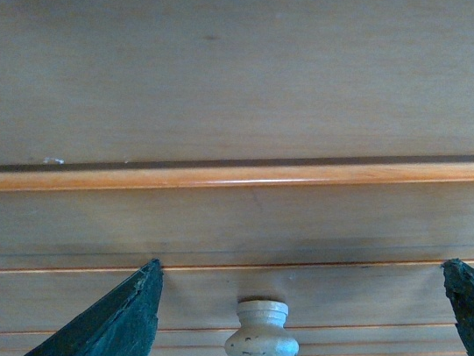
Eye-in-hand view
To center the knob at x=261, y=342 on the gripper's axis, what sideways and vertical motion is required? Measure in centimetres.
1.0 centimetres left / 2.8 centimetres down
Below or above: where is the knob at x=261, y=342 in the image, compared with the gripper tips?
below
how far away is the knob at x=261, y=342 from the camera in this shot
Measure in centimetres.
around 11.1 centimetres
